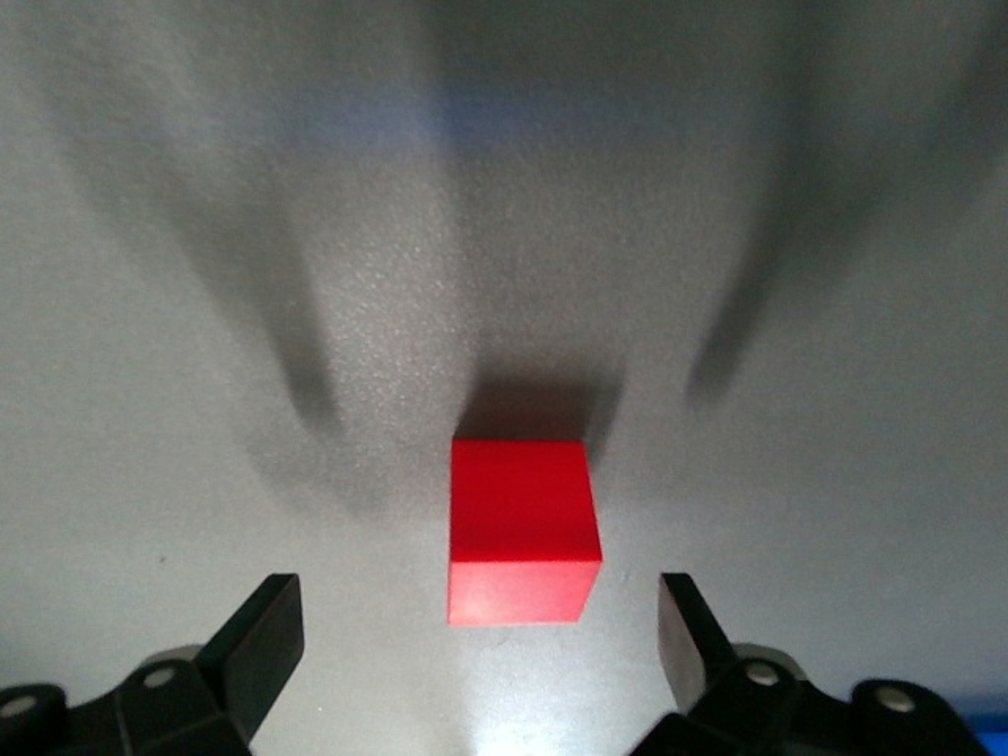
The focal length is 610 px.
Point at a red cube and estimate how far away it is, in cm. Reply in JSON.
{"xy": [526, 550], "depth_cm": 13.8}
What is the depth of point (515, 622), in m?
0.158
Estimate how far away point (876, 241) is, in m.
0.116
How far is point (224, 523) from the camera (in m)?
0.180
